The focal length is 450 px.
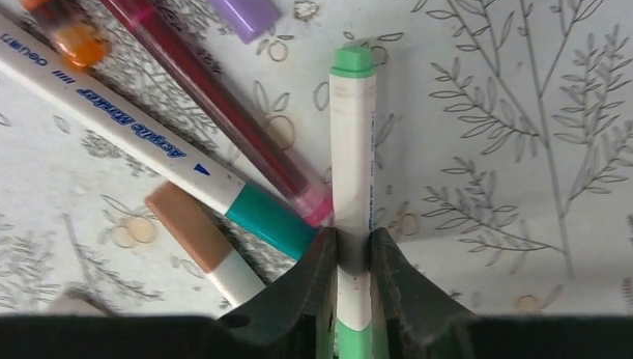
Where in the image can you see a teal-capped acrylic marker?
(120, 130)

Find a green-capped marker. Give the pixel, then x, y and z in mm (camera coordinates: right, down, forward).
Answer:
[352,150], at (10, -8, 126)

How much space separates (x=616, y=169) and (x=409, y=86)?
0.073 m

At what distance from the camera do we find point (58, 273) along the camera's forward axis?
0.168m

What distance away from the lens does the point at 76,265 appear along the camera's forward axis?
16.6 centimetres

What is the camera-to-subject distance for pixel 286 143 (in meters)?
0.141

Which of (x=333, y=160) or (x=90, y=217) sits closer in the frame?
(x=333, y=160)

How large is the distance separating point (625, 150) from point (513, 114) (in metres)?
0.039

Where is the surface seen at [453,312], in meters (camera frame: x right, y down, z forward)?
(0.024, 0.023, 0.076)

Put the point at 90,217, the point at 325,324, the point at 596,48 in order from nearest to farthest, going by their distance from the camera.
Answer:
the point at 325,324 < the point at 596,48 < the point at 90,217

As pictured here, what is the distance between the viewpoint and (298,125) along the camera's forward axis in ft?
0.455

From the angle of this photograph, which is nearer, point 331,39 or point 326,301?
point 326,301

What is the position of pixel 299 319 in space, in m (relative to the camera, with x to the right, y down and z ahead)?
(-0.003, 0.023, 0.075)

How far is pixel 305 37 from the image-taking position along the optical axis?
0.129m

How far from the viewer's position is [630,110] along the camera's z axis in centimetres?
12.8

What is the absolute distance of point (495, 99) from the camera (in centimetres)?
13.0

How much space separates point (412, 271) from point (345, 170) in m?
0.040

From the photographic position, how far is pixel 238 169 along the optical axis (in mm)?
146

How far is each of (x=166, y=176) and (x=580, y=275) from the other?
0.473ft
